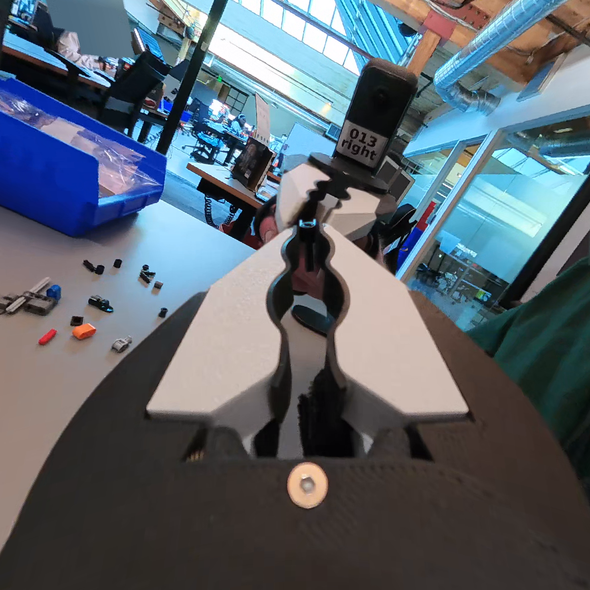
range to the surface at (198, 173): 1610 mm.
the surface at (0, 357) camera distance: 226 mm.
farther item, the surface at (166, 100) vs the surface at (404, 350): The surface at (166, 100).
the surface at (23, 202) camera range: 363 mm.
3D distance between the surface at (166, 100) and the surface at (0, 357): 3952 mm.
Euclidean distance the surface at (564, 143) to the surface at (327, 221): 4563 mm.
